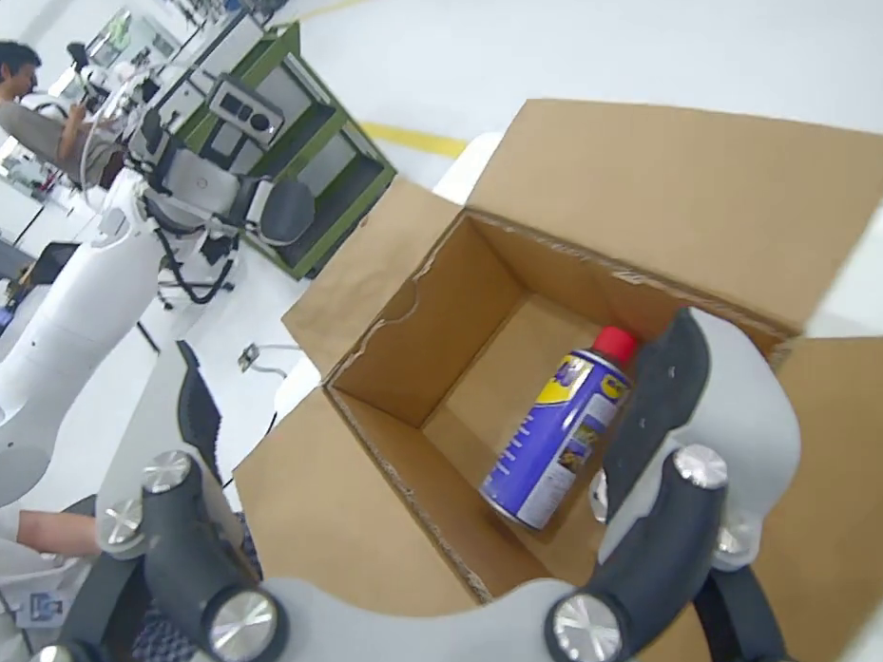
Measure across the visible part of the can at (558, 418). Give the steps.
Physical span ≈ 6.0 cm
Opposite edges: (535, 403), (594, 442)
Span in pixels = sqrt((594 - 535)^2 + (442 - 403)^2) = 71 px
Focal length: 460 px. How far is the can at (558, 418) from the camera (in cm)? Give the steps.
Depth = focal length * physical span / span in pixels = 460 * 6.0 / 71 = 38.9 cm
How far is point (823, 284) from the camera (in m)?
0.231
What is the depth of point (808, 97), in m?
1.179
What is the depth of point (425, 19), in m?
2.887
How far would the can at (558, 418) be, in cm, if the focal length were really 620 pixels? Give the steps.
Depth = focal length * physical span / span in pixels = 620 * 6.0 / 71 = 52.4 cm
